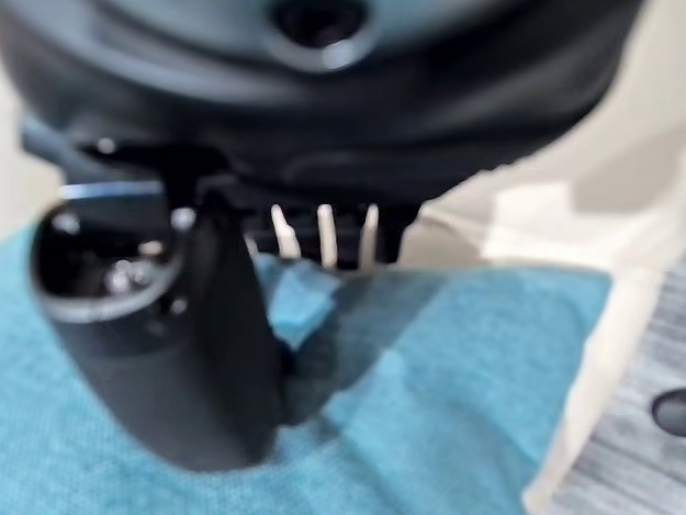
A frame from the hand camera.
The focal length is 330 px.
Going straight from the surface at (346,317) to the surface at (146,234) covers 6.9 cm.
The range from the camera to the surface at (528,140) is 5.9 cm.
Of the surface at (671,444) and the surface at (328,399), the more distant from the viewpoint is the surface at (671,444).
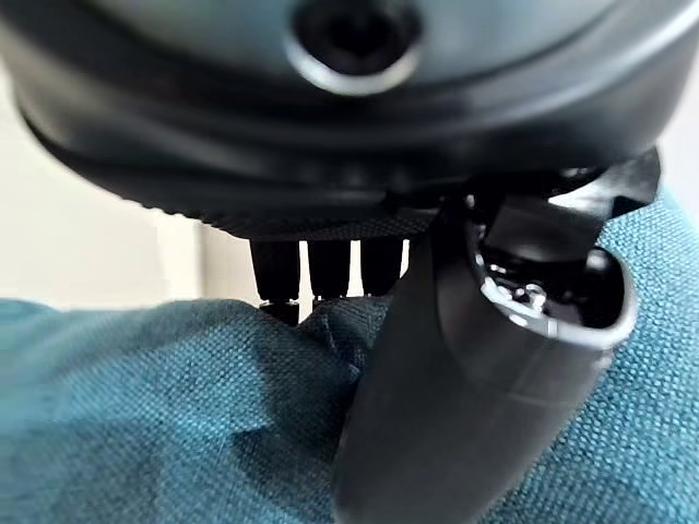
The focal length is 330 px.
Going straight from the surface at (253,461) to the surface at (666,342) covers 11.3 cm.
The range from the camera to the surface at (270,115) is 5.0 cm.
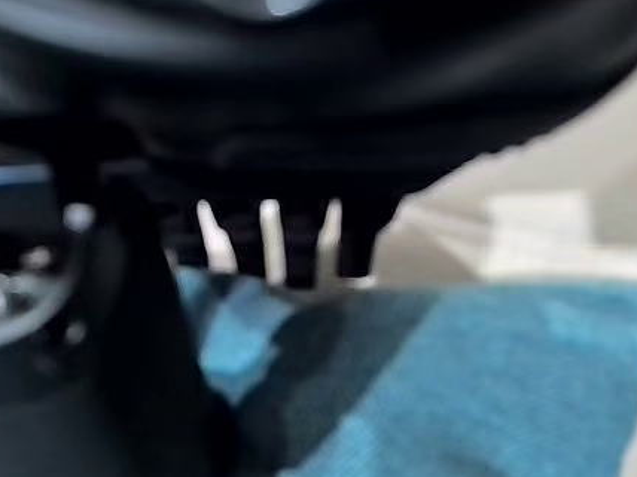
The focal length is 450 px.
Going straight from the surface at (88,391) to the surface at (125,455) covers 1.5 cm.
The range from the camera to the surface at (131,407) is 7.1 cm.
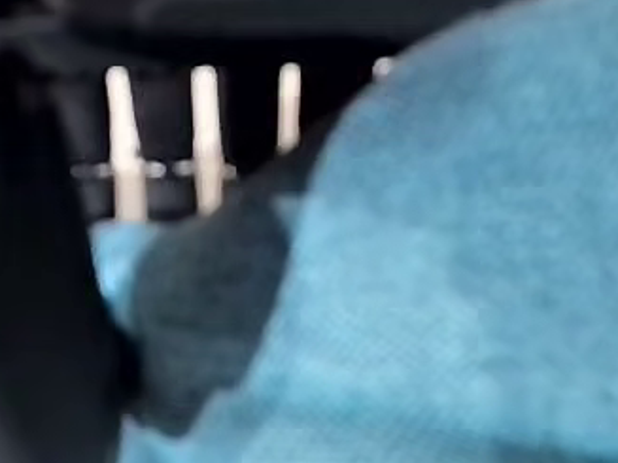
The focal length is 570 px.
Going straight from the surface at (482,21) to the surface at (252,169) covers 5.7 cm.
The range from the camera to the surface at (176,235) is 11.2 cm.
